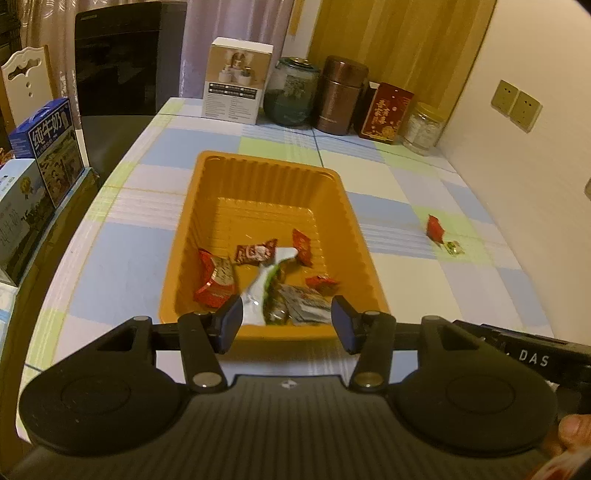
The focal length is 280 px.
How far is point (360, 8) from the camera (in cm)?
50.9
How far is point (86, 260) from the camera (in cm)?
27.9
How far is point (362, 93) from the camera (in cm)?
66.0
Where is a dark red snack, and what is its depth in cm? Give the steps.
Location: (300, 240)
Edge pixels: (300, 231), (303, 264)
Size in pixels = √((303 − 300)² + (264 − 231)²) = 33 px
True size ≈ 4.6 cm
Depth = focal length × true size ÷ size in pixels = 280 × 4.6 ÷ 33 = 39.0 cm
